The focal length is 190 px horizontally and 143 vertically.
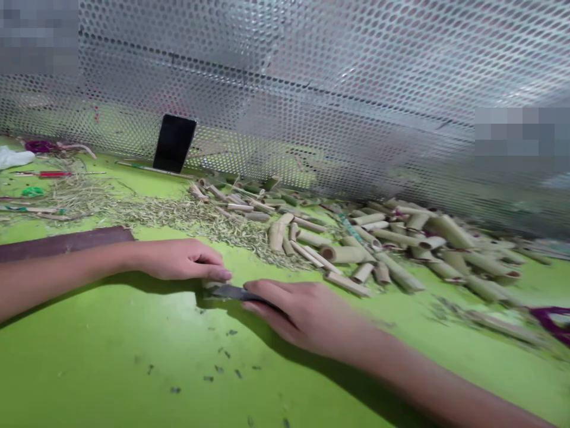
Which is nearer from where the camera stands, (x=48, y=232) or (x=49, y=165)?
(x=48, y=232)

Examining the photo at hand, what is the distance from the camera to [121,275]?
182mm

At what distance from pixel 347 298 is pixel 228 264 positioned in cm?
19.5

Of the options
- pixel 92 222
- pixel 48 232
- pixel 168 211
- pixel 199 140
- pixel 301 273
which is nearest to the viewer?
pixel 48 232

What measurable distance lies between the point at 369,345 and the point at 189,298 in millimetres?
183

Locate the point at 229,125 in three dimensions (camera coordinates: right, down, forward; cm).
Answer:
(-28.2, -68.1, 107.5)

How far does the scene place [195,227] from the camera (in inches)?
12.42

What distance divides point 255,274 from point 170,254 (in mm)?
160

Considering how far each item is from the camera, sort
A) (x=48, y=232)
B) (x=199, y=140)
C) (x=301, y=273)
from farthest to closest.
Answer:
(x=199, y=140)
(x=301, y=273)
(x=48, y=232)

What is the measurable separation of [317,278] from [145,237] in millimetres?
293

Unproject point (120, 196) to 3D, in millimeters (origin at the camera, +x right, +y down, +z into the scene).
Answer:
(-291, -46, 271)

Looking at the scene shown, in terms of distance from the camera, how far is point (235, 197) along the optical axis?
0.416m

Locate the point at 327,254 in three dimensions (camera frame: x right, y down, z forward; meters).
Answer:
(0.067, 0.097, 0.425)

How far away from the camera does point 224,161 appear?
49.42 inches

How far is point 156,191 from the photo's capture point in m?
0.338

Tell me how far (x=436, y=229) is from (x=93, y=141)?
1549 mm

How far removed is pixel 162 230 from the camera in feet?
0.889

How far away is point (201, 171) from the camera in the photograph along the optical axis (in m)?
0.487

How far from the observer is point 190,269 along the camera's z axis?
0.640 ft

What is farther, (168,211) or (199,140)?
(199,140)

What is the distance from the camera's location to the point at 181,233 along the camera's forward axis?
288mm

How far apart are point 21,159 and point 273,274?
21.35 inches

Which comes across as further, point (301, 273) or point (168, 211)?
point (301, 273)
